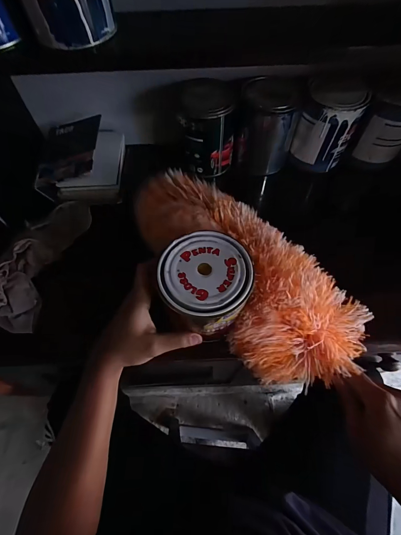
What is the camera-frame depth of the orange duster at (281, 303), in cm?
35.4
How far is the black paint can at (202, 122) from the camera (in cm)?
50.5
